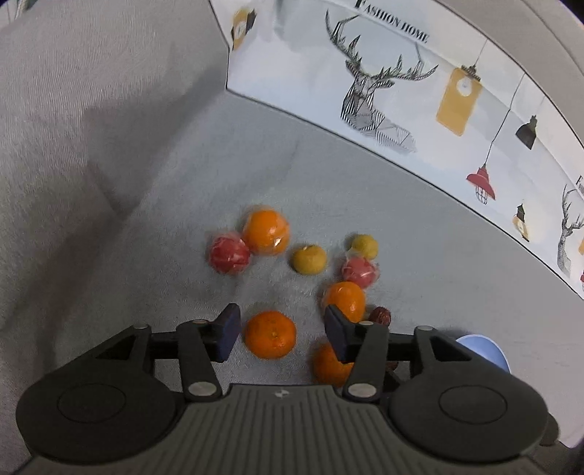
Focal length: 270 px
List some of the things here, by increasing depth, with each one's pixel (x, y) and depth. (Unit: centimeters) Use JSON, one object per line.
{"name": "orange fruit", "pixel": [269, 335], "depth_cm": 18.5}
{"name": "orange fruit", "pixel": [327, 369], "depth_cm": 18.9}
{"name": "red wrapped fruit", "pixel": [228, 254], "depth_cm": 20.3}
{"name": "orange fruit", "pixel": [266, 231], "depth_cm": 21.0}
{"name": "orange fruit", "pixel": [349, 298], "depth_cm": 21.3}
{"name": "small yellow-green fruit", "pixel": [311, 259], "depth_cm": 22.6}
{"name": "red wrapped fruit", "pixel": [357, 269], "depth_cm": 23.2}
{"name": "light blue bowl", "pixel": [483, 345], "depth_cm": 23.7}
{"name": "small yellow-green fruit", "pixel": [366, 245], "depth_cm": 24.9}

